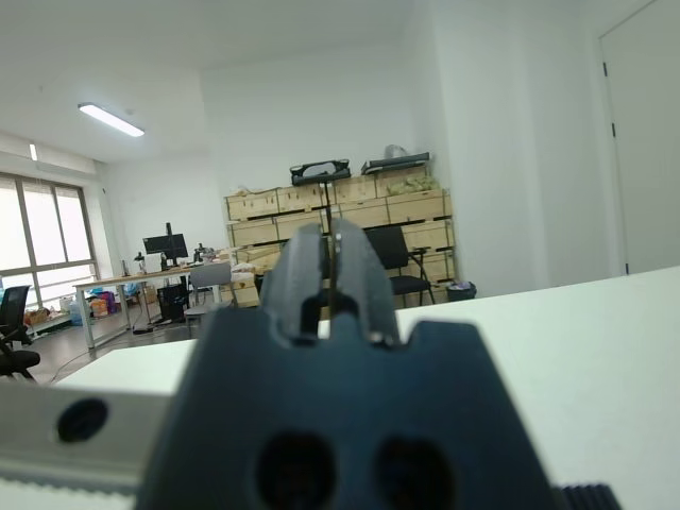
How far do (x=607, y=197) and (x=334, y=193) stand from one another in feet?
8.460

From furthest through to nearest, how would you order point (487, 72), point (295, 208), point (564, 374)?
point (295, 208) → point (487, 72) → point (564, 374)

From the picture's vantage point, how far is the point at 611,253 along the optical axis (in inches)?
112.47

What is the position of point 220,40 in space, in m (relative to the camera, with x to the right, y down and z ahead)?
(-1.022, -2.130, 3.073)

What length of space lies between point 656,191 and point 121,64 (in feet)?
16.192

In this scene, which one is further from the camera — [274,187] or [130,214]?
[130,214]

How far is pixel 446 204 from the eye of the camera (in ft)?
10.671

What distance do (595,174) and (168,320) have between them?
4754 millimetres

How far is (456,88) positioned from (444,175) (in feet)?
2.560

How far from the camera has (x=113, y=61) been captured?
3063 mm

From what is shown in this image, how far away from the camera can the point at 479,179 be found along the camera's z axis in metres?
2.936

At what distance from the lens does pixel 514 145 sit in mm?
2877

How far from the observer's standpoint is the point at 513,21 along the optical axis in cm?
277.8

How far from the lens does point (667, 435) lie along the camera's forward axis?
0.756 feet

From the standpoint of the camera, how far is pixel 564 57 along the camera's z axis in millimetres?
2759

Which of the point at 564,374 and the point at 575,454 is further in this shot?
the point at 564,374

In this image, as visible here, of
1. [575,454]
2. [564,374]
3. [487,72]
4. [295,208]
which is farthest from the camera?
[295,208]

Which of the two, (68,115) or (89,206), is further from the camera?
(89,206)

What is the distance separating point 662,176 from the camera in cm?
230.0

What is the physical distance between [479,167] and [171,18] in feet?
10.042

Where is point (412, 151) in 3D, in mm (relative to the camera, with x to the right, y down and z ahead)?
(1003, -1195, 3548)

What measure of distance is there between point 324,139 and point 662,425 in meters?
3.671

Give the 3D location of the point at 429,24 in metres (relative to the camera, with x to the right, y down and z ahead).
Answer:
(0.972, -2.138, 2.864)
